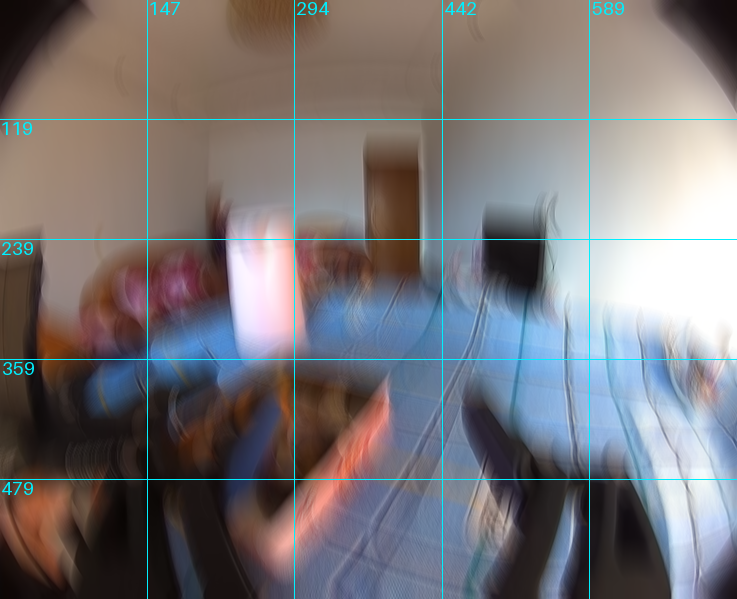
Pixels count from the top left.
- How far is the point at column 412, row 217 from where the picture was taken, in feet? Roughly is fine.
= 14
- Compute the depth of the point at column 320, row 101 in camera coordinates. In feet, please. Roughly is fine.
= 10
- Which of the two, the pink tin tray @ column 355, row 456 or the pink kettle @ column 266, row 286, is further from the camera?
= pink kettle
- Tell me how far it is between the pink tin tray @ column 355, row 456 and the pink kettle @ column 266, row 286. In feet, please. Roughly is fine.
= 1
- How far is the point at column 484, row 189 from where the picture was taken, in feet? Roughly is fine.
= 8
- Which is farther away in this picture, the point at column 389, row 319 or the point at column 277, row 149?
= point at column 277, row 149
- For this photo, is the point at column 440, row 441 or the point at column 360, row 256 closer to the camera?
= point at column 440, row 441
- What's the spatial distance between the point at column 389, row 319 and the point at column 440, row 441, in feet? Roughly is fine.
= 1
